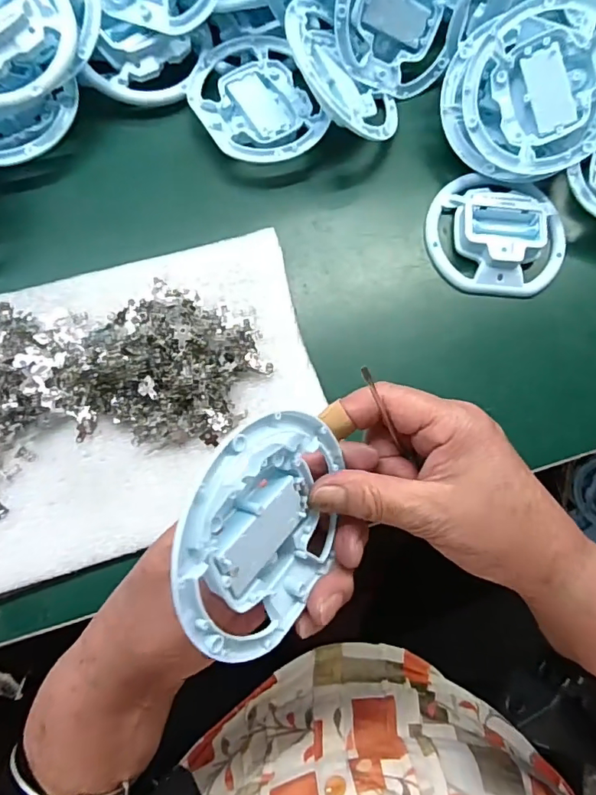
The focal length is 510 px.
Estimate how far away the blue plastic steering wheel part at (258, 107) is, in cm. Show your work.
Edges: (223, 43), (288, 160)
Actual size: about 9.9 cm
Apparent size = sqrt((288 - 223)^2 + (160 - 43)^2) = 134 px
Depth = focal length * actual size / apparent size = 510 * 9.9 / 134 = 37.7 cm
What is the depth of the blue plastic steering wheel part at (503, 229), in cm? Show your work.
Edges: (424, 236), (565, 236)
Actual size: about 10.3 cm
Apparent size = 565 - 424 = 141 px
Depth = focal length * actual size / apparent size = 510 * 10.3 / 141 = 37.3 cm
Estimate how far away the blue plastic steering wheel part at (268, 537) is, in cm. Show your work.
Edges: (323, 422), (195, 647)
Actual size: about 11.2 cm
Apparent size = sqrt((323 - 195)^2 + (647 - 422)^2) = 259 px
Depth = focal length * actual size / apparent size = 510 * 11.2 / 259 = 22.1 cm
